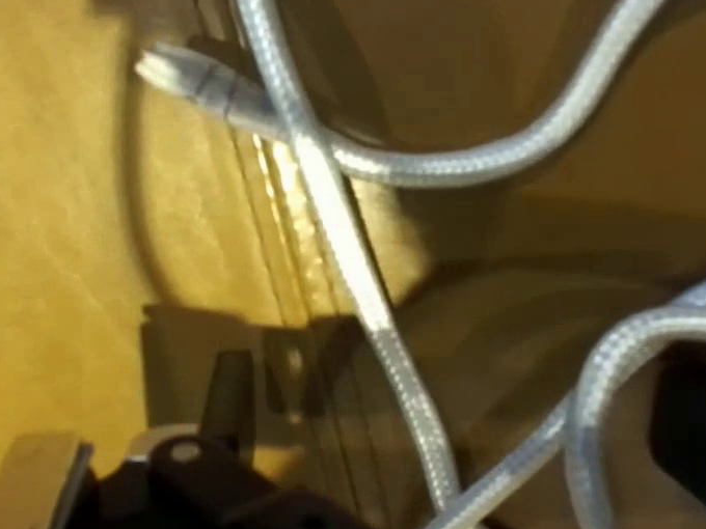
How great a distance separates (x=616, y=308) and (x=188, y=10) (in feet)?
0.324

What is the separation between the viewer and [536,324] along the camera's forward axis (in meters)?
0.153

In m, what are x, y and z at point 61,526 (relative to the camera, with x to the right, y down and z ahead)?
(-0.039, 0.035, 0.098)

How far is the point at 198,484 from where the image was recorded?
0.344 feet

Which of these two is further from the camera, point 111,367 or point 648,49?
point 111,367

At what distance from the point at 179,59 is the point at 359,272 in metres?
0.052

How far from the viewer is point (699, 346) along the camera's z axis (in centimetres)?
15.2

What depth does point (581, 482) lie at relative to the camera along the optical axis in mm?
149

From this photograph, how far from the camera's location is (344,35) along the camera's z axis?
13.8 centimetres

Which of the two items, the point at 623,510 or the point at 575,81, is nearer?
the point at 575,81

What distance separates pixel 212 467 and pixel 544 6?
93 millimetres

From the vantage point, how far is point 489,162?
0.140 metres

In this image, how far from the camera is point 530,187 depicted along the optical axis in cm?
14.6

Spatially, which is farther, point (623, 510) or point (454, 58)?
point (623, 510)

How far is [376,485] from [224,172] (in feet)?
0.239

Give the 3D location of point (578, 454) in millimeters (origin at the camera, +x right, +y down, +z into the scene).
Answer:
(43, 37, 147)

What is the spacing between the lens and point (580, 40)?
13.3 centimetres
